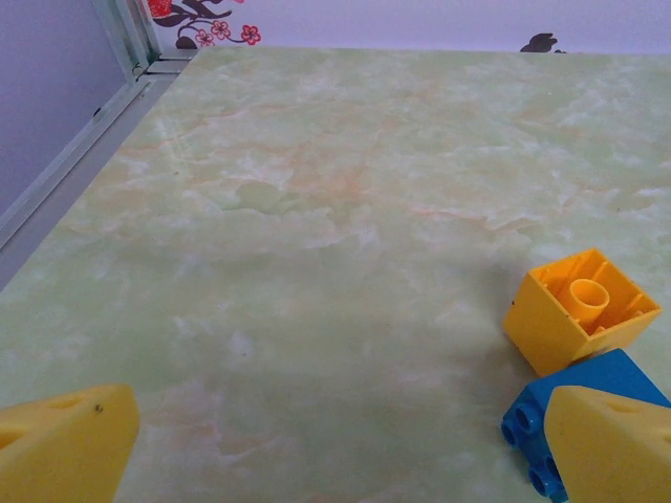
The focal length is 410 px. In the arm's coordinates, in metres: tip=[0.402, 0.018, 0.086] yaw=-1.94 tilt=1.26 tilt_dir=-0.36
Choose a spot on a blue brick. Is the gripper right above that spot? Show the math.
Blue brick: pixel (531, 419)
Going straight down, the gripper lands at: (346, 470)
Error right in the picture ≈ 0.060 m
Error up in the picture ≈ 0.008 m
Picture right, in the arm's axes = (cos(yaw), sin(yaw)) = (cos(-1.94), sin(-1.94)) = (-0.361, -0.933)
Picture up, in the arm's axes = (-sin(yaw), cos(yaw)) = (0.933, -0.361)
Move = error right × picture right + error up × picture up = 0.060 × (-0.361, -0.933) + 0.008 × (0.933, -0.361) = (-0.014, -0.059) m
New position = tip + move = (0.402, 0.018) + (-0.014, -0.059) = (0.388, -0.041) m
Distance to move = √((-0.014)² + (-0.059)²) = 0.061 m
Lined up (within 0.02 m)? 0.061 ≥ 0.02, so no
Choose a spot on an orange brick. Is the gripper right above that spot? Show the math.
Orange brick: pixel (583, 308)
Going straight down, the gripper lands at: (346, 470)
Error right in the picture ≈ 0.085 m
Error up in the picture ≈ 0.041 m
Picture right, in the arm's axes = (cos(yaw), sin(yaw)) = (cos(-1.94), sin(-1.94)) = (-0.361, -0.933)
Picture up, in the arm's axes = (-sin(yaw), cos(yaw)) = (0.933, -0.361)
Move = error right × picture right + error up × picture up = 0.085 × (-0.361, -0.933) + 0.041 × (0.933, -0.361) = (0.008, -0.094) m
New position = tip + move = (0.402, 0.018) + (0.008, -0.094) = (0.410, -0.076) m
Distance to move = √(0.008² + (-0.094)²) = 0.094 m
Lined up (within 0.02 m)? 0.094 ≥ 0.02, so no
